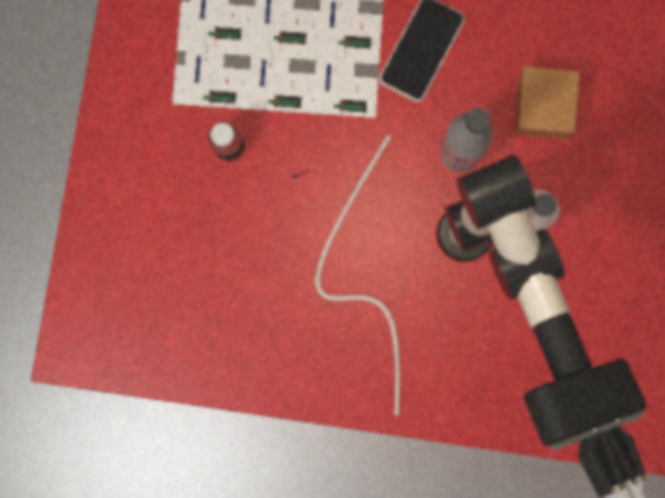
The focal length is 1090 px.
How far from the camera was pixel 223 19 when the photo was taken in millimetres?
1613

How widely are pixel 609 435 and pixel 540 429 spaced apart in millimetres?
80

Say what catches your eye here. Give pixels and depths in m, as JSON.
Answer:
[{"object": "box", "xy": [546, 103], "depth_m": 1.540}, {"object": "bottle", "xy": [467, 141], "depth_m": 1.416}]

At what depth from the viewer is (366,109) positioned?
5.237ft

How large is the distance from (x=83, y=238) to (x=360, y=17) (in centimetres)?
51.8

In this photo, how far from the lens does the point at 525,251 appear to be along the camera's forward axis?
1.215m

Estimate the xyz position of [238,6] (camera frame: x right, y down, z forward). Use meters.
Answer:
(-0.138, -0.359, 1.614)

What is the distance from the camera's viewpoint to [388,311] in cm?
156.4

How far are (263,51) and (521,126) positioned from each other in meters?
0.395

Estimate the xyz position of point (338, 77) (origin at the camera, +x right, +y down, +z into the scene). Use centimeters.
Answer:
(0.8, -25.2, 160.1)

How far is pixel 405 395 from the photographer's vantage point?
5.109 feet

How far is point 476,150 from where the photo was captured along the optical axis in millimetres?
1436

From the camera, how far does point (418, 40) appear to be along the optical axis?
1.596 metres

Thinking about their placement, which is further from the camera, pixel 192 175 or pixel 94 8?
pixel 94 8

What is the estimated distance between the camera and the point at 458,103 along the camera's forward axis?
1.594m

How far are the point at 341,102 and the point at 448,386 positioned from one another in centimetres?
44.2
